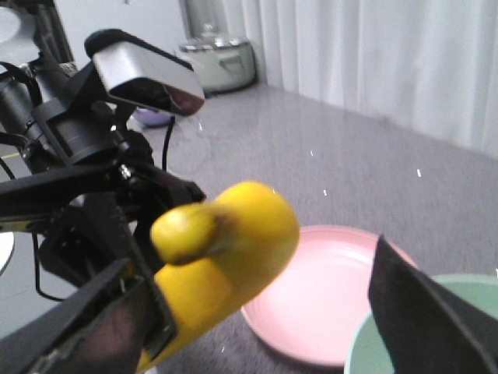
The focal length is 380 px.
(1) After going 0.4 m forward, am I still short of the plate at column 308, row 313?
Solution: No.
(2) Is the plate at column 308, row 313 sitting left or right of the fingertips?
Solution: The lateral correction needed for the plate at column 308, row 313 is to the right.
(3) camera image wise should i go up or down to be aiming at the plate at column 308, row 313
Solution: To line up on the plate at column 308, row 313, the camera view shows the gripper should go down.
